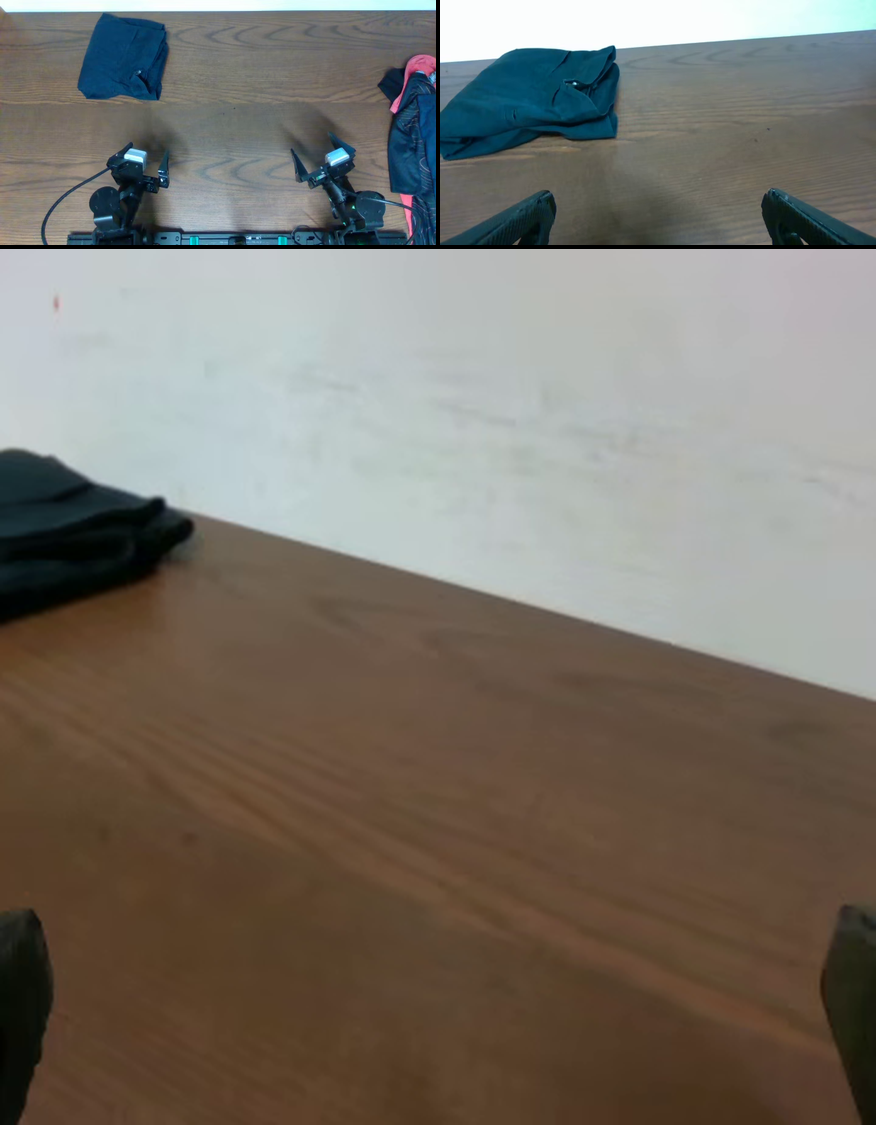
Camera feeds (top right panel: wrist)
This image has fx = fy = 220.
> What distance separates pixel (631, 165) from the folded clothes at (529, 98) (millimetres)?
about 179 millimeters
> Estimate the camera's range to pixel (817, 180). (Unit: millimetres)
about 277 millimeters
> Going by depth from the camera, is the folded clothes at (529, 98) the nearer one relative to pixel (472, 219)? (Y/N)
N
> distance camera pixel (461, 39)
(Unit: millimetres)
about 495 millimeters
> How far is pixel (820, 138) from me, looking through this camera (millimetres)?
about 337 millimeters
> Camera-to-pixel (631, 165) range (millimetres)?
about 293 millimeters
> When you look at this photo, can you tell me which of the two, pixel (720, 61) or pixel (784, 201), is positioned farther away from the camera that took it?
pixel (720, 61)
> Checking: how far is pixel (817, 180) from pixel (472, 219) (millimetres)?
about 405 millimeters
